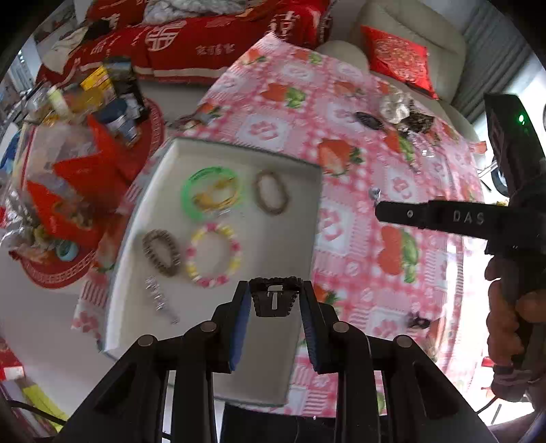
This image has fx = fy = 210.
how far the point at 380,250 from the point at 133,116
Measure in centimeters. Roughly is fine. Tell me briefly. ~74 cm
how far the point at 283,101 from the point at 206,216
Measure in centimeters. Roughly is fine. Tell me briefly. ~27 cm
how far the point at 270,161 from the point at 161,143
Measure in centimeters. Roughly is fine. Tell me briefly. ~43 cm
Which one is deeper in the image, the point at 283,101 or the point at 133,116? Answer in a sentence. The point at 133,116, it's more distant.
